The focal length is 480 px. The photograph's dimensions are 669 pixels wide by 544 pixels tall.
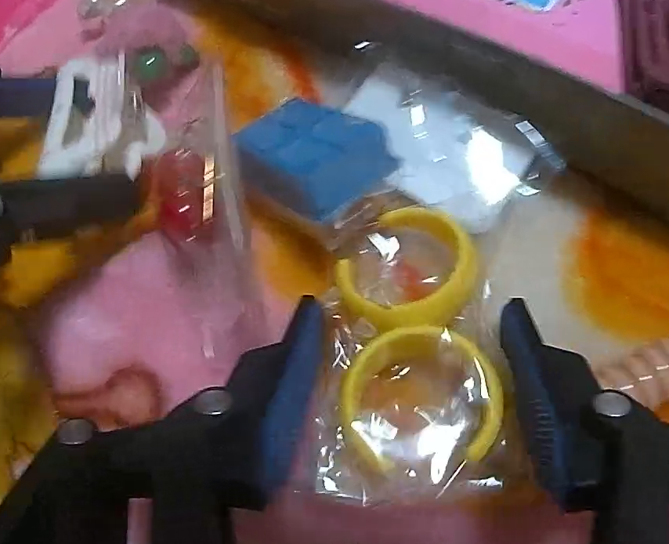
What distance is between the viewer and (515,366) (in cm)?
9.8

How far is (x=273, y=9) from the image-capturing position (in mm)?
179

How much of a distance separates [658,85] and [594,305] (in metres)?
0.080

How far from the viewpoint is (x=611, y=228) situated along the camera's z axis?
13.4 cm

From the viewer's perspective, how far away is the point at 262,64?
18.3cm

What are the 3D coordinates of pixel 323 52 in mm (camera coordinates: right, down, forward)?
(-6, -88, 180)

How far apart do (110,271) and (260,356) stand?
0.250 ft

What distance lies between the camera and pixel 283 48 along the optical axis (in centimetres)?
18.5

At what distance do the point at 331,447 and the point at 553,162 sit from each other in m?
0.108

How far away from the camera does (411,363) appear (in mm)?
115

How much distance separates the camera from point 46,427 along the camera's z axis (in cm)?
13.1

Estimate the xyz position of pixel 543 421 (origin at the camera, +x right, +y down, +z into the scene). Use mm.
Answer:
(36, 28, 78)

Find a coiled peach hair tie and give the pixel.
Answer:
(667,360)

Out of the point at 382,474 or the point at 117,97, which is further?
the point at 117,97

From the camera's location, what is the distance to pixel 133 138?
0.456ft

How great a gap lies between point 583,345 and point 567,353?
0.035 metres

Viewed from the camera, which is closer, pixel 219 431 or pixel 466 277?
pixel 219 431
